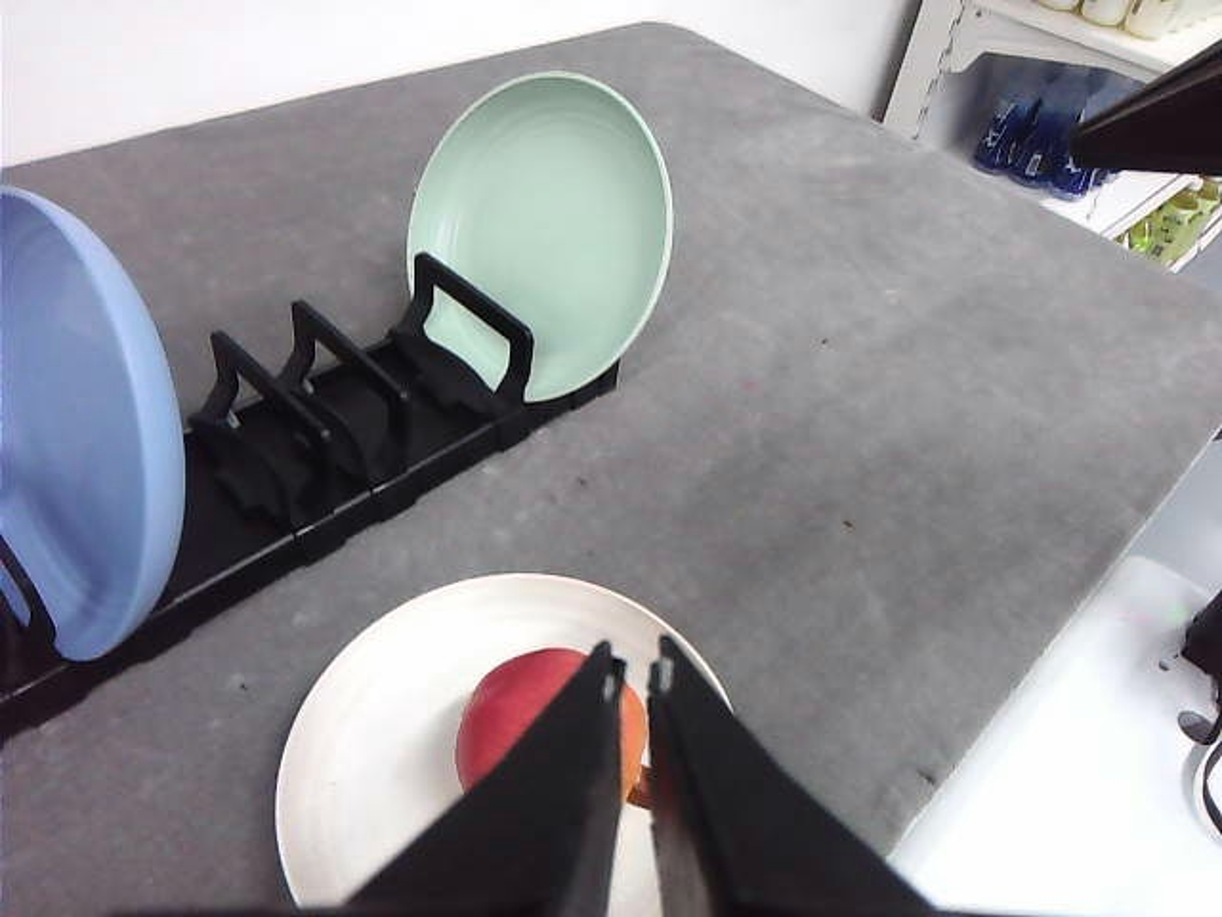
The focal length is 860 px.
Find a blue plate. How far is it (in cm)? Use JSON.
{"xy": [79, 488], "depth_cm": 40.9}
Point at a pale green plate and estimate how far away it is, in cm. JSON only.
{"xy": [552, 218], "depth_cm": 56.7}
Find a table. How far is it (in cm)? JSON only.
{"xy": [898, 421], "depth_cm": 62.0}
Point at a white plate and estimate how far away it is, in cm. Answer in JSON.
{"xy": [384, 738], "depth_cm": 40.0}
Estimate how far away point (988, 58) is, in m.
1.639
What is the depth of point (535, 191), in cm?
57.3
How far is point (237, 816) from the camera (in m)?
0.376
